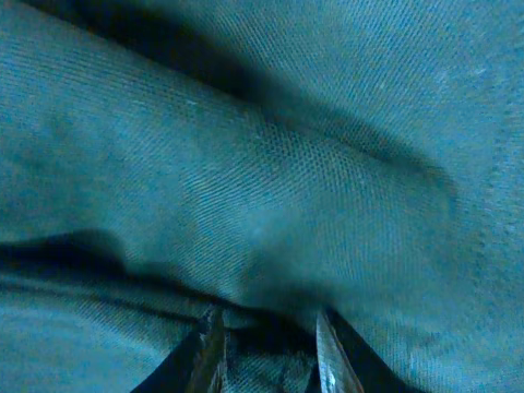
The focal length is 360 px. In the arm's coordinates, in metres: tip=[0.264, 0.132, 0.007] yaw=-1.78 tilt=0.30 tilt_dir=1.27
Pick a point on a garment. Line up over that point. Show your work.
Garment: at (354, 157)
Where the gripper would land: (284, 312)
Offset right in the picture ≈ 0.015 m
Offset up in the picture ≈ 0.045 m
Picture right, in the arm's axes = (cos(yaw), sin(yaw)) = (cos(-1.78), sin(-1.78)) = (-0.208, -0.978)
Picture up, in the arm's axes = (-sin(yaw), cos(yaw)) = (0.978, -0.208)
Move = offset right * picture right + offset up * picture up = 0.015 * (-0.208, -0.978) + 0.045 * (0.978, -0.208) = (0.041, -0.024) m
Target = tip + move = (0.264, 0.132) + (0.041, -0.024) = (0.305, 0.108) m
Distance to move = sqrt(0.041^2 + (-0.024)^2) = 0.048 m
Lined up to begin with (within 0.02 m)? 0.048 >= 0.02, so no
